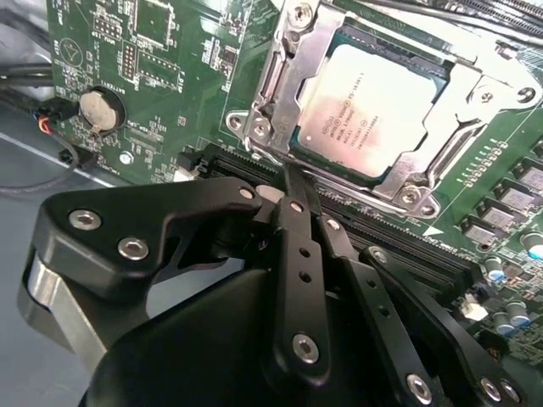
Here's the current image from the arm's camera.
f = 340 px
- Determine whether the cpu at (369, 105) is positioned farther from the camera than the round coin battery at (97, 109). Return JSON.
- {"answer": false}
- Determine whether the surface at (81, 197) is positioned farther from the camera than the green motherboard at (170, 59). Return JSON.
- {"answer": false}
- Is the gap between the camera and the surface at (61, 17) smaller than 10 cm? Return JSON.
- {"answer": false}
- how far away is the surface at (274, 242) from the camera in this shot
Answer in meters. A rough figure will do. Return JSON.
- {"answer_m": 0.10}
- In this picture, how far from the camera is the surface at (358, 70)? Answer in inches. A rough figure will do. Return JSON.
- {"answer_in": 5}
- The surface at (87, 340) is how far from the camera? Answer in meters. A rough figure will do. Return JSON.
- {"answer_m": 0.07}
